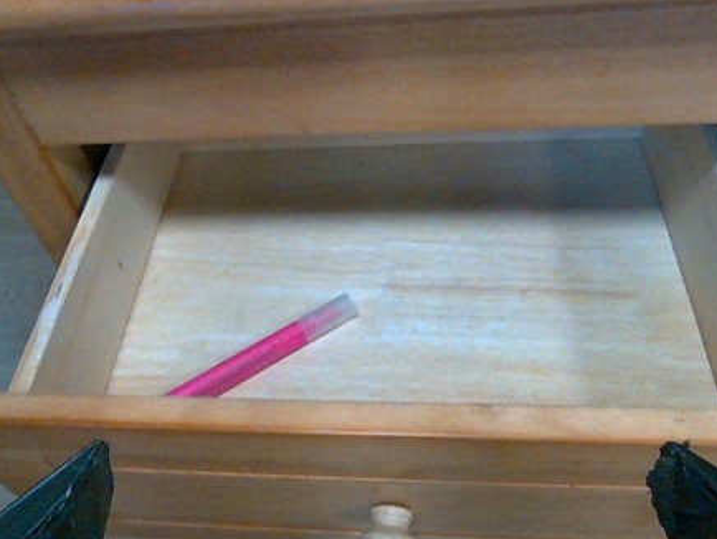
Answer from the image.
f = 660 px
deeper of the pink marker @ (263, 351) and the open top drawer @ (382, 432):
pink marker
measured distance the pink marker @ (263, 351) to the surface at (322, 66) (meters):
0.16
the surface at (309, 111) z-depth (meters):
0.32
3D dist the open top drawer @ (382, 432) to the surface at (418, 523) (meters):
0.09
Distance (the surface at (626, 80), the surface at (602, 295)) (meters):
0.14
farther item, the surface at (602, 295) vs the surface at (418, 523):
surface at (602, 295)
estimated depth of the surface at (508, 278) (meters):
0.40
